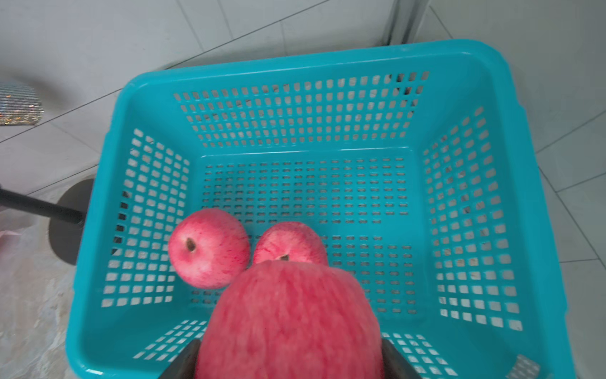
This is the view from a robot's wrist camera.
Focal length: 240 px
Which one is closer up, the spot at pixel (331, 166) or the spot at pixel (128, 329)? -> The spot at pixel (128, 329).
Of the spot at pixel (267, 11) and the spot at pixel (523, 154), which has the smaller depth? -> The spot at pixel (523, 154).
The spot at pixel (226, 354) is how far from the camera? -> 6.7 cm.
